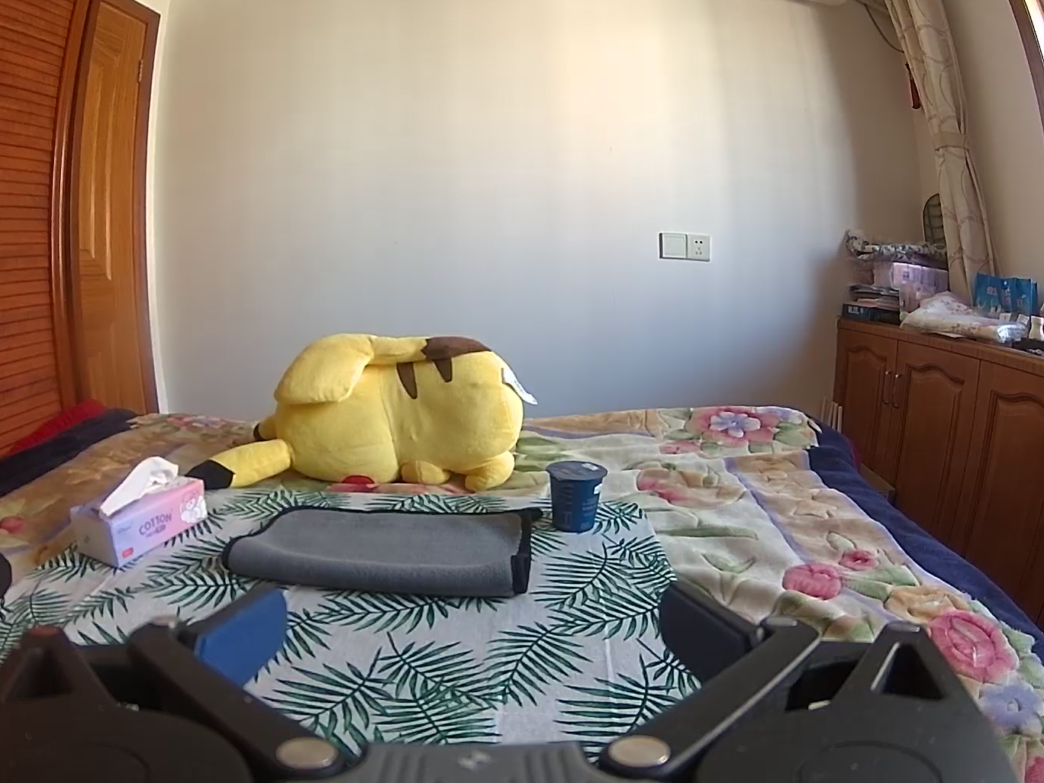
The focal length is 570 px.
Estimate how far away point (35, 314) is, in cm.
81.3
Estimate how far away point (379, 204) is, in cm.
168.5
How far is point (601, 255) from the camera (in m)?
1.663
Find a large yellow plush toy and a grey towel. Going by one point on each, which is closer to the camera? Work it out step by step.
Large yellow plush toy: at (424, 410), depth ≈ 81.0 cm
Grey towel: at (335, 545), depth ≈ 55.6 cm
Comparison: 55.6 < 81.0
Closer to the camera: grey towel
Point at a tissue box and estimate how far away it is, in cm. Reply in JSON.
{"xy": [119, 538], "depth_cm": 50.1}
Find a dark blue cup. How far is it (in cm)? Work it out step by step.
Location: (572, 479)
Opposite edges: (576, 461), (576, 532)
Span in the image = 532 - 461 = 71 px
Real span ≈ 7.9 cm
Distance from the camera = focal length · real span / span in the image = 570 · 7.9 / 71 = 63.4 cm
